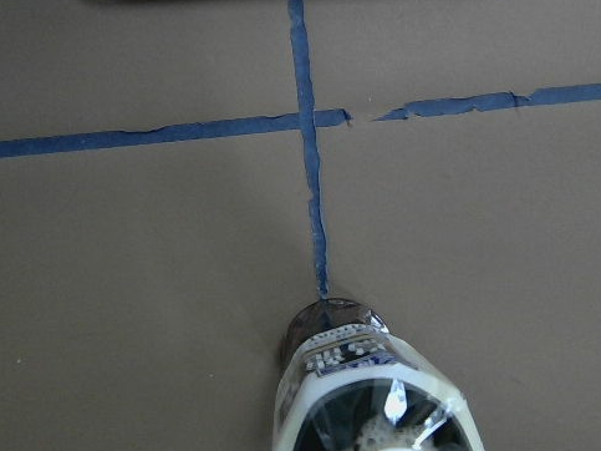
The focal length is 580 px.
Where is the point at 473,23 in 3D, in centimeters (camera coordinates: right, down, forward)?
(10.5, -12.3, 34.6)

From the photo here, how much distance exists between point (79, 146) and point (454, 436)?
0.27 meters

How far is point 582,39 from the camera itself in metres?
0.35

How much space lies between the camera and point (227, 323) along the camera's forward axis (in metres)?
0.34

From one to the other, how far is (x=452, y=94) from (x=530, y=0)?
2.98 inches

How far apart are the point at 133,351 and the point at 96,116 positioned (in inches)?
5.60

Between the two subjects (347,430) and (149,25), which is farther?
(149,25)

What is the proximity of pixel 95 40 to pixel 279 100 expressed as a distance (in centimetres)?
11.8

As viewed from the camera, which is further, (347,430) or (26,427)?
(26,427)

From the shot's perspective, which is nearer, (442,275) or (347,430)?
(347,430)

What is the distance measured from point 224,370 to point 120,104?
17.1 cm

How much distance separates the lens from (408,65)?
0.34 m

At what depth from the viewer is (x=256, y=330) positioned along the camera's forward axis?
34.3 centimetres

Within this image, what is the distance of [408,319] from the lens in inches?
13.51

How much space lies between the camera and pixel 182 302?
1.125ft

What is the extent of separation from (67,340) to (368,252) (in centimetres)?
18.6

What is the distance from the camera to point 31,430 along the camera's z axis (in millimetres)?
342

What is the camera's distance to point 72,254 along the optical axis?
1.125ft

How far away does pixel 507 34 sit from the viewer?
1.134 feet

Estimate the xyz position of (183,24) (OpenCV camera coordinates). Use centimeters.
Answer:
(-7.1, -12.2, 34.5)

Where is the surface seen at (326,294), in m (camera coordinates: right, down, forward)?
(0.015, 0.041, 0.344)
